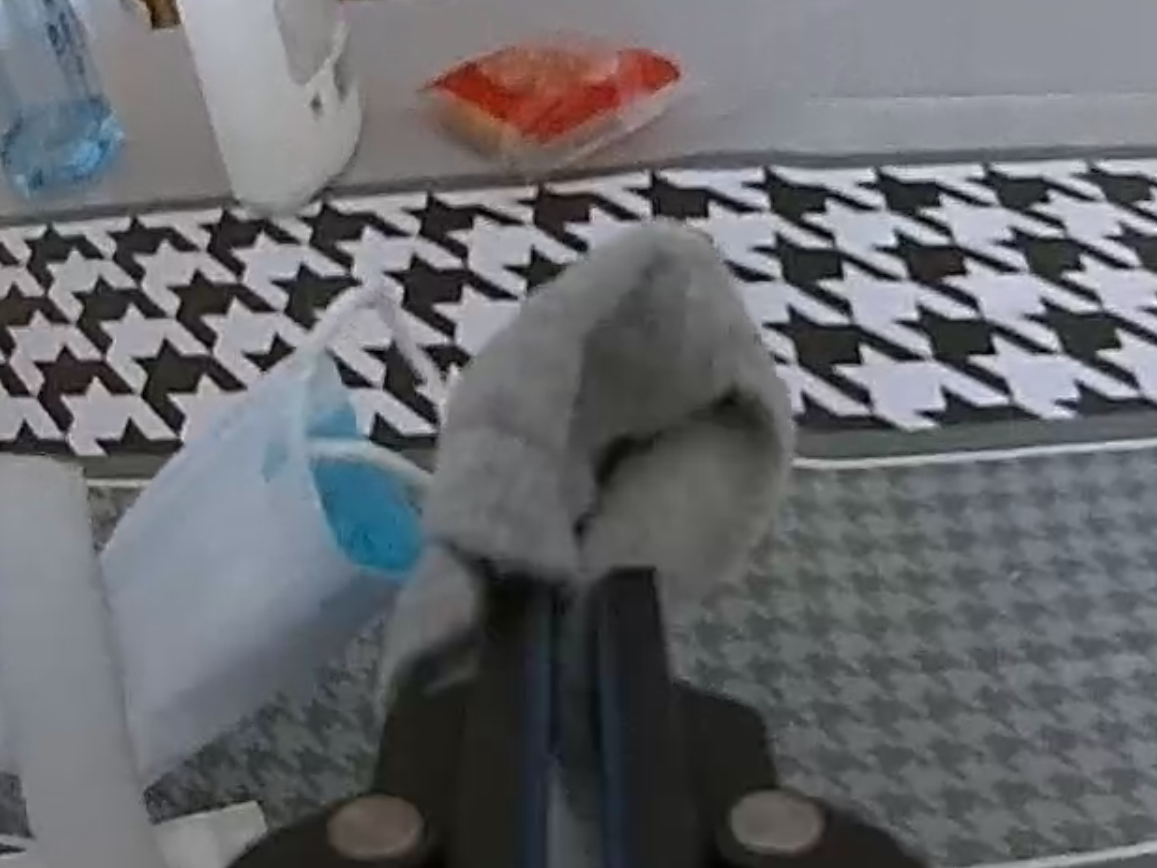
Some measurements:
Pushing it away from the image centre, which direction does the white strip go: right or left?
left
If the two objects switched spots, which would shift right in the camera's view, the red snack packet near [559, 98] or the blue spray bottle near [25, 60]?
the blue spray bottle
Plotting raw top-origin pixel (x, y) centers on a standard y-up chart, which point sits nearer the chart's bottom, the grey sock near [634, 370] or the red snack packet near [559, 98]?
the red snack packet
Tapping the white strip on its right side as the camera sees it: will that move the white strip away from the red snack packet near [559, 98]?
yes
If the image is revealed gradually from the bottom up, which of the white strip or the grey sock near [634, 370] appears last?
the grey sock
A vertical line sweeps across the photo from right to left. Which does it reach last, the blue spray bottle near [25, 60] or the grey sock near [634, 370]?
the blue spray bottle
